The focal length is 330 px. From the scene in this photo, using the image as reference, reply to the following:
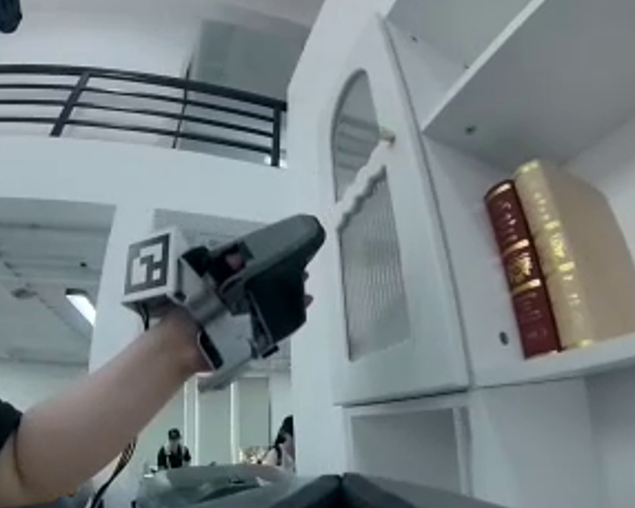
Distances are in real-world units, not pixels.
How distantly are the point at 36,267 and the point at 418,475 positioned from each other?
3486mm

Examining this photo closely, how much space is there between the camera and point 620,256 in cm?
31.6

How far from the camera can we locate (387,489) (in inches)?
3.27

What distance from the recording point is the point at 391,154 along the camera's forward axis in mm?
440

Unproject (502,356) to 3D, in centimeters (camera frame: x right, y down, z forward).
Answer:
(18.6, 9.8, 29.6)

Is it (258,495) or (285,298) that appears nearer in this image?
(258,495)

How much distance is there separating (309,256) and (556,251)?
248 millimetres

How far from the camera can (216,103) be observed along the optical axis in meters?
2.66

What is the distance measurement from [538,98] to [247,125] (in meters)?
2.54

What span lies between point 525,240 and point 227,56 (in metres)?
4.04

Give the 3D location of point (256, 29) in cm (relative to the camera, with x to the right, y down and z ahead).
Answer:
(-64.7, -234.9, 327.8)

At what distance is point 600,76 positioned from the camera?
305 millimetres

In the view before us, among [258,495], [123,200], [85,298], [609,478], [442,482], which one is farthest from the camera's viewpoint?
[85,298]

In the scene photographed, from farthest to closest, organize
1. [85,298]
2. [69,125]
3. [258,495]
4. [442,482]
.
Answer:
[85,298] → [69,125] → [442,482] → [258,495]

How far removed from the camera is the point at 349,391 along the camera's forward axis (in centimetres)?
47.0

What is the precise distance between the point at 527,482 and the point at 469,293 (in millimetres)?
199

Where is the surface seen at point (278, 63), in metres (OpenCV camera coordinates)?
(-0.447, -2.151, 3.635)

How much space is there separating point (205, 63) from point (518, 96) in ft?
13.15

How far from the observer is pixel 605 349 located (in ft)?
0.56

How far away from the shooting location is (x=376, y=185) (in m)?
0.50

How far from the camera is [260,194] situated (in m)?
2.03

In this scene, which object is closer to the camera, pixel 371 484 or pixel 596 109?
pixel 371 484

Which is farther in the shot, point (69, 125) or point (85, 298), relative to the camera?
point (85, 298)
